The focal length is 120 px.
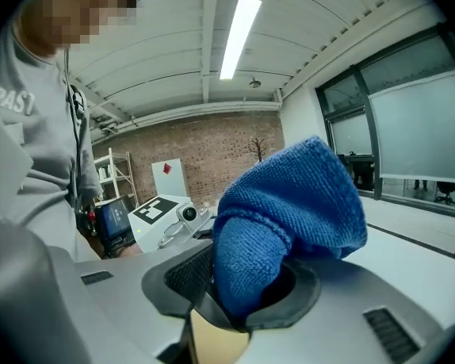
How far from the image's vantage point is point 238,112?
2.710m

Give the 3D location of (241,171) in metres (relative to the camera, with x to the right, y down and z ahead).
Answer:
(0.332, -0.249, 2.866)

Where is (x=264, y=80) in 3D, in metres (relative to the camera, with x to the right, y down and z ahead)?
(0.793, -2.157, 2.035)

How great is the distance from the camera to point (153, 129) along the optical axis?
2438mm

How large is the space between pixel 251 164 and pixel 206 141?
1.208 metres

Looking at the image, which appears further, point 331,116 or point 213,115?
point 213,115

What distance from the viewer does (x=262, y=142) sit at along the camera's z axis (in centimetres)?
287.9

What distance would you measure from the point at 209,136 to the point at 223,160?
647mm

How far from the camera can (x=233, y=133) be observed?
9.015 ft

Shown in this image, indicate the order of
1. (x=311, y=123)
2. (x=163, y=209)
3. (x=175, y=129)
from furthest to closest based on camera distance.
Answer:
(x=175, y=129) > (x=311, y=123) > (x=163, y=209)

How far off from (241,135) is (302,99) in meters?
1.615

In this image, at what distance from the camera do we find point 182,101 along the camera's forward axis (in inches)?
93.49

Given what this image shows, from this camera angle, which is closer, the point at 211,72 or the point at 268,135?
the point at 211,72

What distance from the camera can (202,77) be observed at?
155.2 cm

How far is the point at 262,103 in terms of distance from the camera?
241.0cm

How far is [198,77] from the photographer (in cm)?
172.8

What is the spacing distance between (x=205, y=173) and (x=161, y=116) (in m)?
1.555
